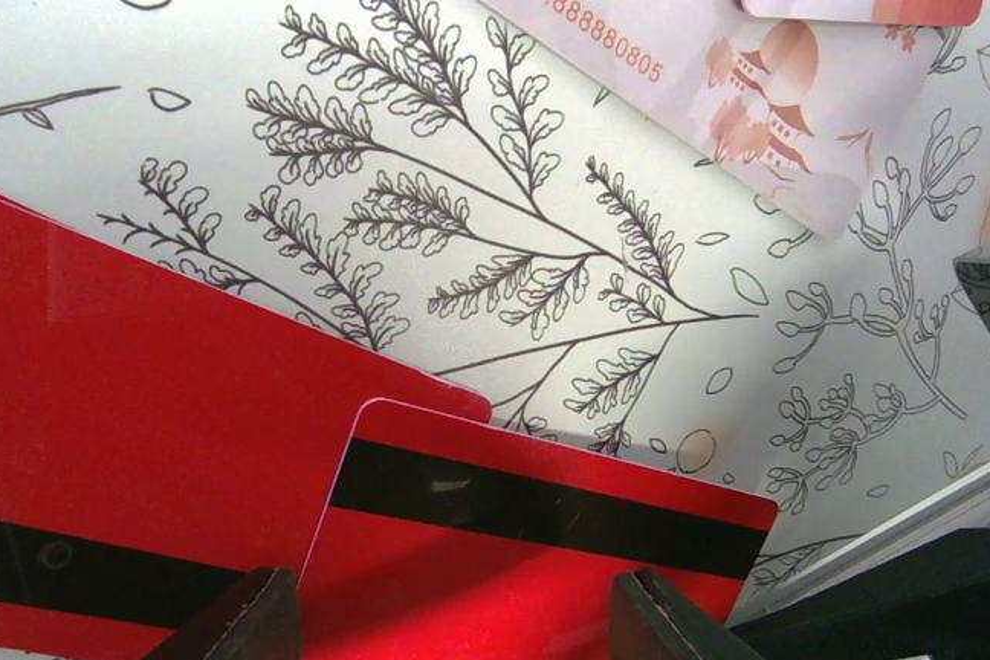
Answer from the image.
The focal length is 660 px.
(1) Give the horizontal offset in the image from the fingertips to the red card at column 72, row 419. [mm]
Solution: left by 47 mm
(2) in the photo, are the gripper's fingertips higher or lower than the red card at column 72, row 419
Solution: lower
